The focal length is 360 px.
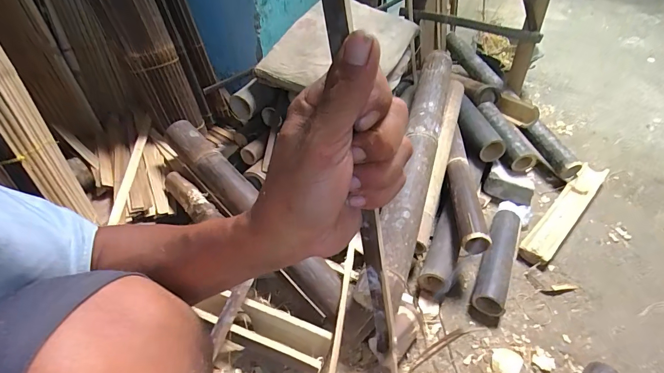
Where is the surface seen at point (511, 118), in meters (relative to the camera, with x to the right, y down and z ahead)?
(0.533, -0.204, 1.069)

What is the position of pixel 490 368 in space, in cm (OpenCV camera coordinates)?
(28.8, 33.2, 65.2)

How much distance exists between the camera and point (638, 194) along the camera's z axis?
1.006m

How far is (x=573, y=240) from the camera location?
2.854 ft

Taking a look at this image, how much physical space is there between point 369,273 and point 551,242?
0.767m

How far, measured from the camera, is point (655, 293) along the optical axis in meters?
0.777

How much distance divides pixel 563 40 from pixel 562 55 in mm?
212

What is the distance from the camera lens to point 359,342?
2.192 feet

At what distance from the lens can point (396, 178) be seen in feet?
0.720

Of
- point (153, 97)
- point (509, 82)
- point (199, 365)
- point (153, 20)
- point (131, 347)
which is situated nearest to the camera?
point (131, 347)

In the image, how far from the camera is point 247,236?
0.218m

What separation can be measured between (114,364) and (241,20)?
950 mm

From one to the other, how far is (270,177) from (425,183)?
600 millimetres

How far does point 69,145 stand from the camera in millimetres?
847

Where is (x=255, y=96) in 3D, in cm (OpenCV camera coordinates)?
(-19.9, -23.4, 93.6)

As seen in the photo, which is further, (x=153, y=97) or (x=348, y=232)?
(x=153, y=97)

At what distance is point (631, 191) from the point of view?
3.319 ft

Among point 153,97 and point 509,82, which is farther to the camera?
point 509,82

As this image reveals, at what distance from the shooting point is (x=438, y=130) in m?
0.855

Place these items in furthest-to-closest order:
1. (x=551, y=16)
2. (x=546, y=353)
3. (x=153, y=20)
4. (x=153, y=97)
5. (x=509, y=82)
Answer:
(x=551, y=16), (x=509, y=82), (x=153, y=97), (x=153, y=20), (x=546, y=353)

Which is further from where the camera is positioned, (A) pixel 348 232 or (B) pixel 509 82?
(B) pixel 509 82

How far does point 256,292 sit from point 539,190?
809mm

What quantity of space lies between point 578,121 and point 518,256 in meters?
0.737
